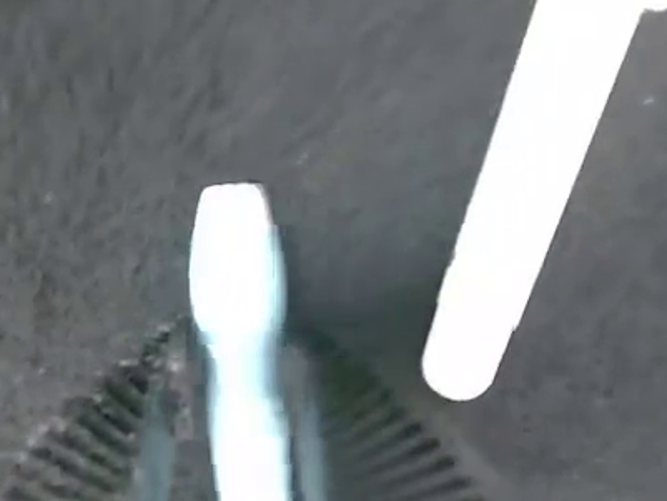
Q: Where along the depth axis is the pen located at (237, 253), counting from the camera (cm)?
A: Somewhere near 11.5 centimeters.
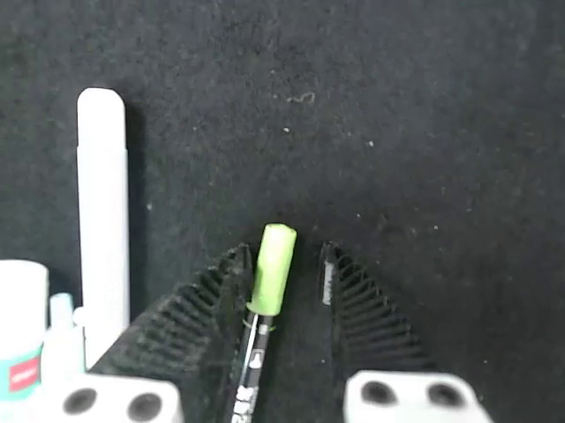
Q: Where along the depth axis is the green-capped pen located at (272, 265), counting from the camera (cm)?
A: Somewhere near 12.4 centimeters.
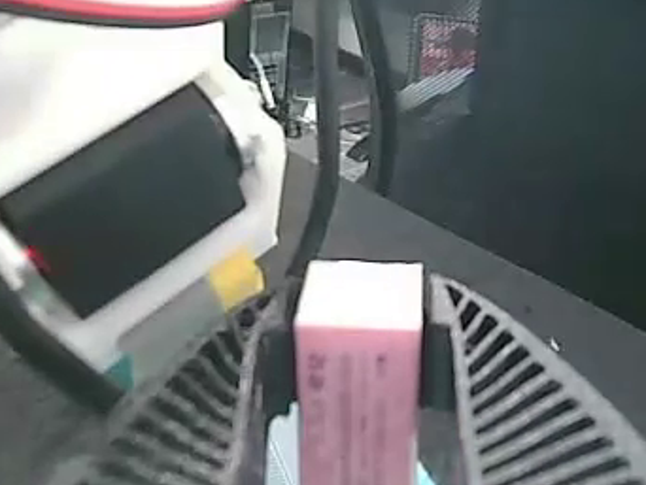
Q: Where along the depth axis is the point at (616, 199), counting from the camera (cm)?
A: Somewhere near 63.8 centimeters.
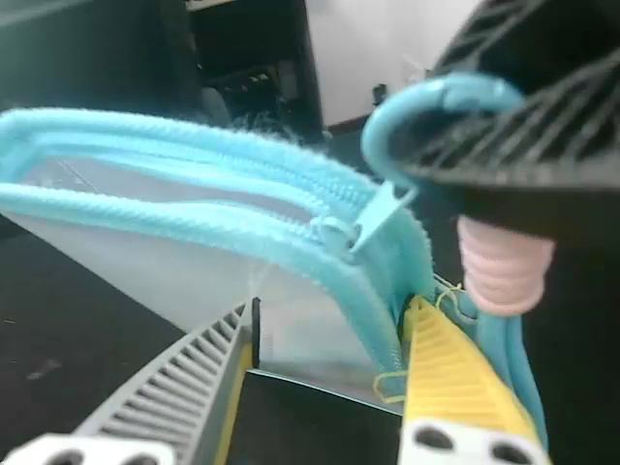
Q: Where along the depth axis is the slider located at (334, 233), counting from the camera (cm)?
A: Somewhere near 11.5 centimeters.
